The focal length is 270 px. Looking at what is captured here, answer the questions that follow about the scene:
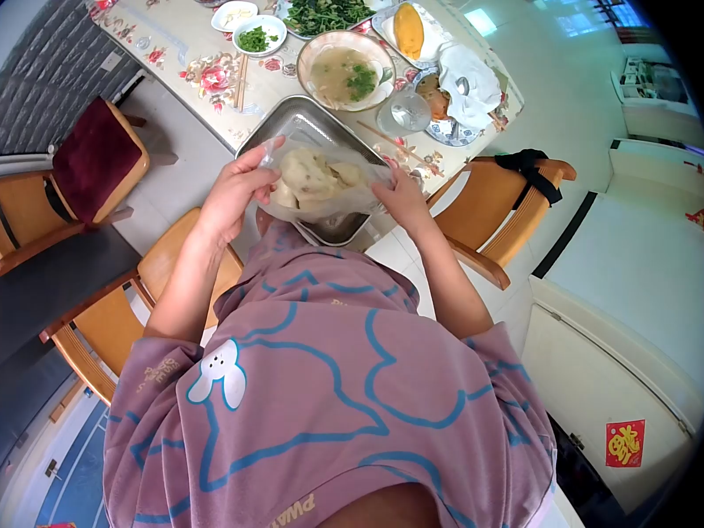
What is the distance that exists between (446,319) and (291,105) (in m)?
0.463

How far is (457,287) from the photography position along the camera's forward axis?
359 millimetres

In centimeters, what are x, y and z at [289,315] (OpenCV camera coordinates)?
(-5.9, 4.9, 24.9)

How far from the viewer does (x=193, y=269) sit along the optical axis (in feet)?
0.896

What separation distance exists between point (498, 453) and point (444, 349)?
0.377 feet

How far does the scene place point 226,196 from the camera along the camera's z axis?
10.75 inches

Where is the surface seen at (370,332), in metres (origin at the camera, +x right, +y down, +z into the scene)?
(0.018, 0.064, 0.247)

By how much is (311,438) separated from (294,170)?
1.175 ft

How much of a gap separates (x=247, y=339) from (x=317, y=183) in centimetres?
27.1

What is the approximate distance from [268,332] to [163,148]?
1312 mm

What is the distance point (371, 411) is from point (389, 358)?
6.0 cm

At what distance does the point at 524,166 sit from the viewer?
1.833ft

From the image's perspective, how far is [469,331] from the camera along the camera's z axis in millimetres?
355

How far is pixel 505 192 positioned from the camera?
67.0 cm

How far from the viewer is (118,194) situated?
0.668m

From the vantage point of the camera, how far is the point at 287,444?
140 millimetres

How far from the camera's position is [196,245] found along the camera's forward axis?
269 millimetres

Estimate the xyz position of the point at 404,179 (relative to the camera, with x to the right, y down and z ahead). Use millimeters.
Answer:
(87, -135, 415)
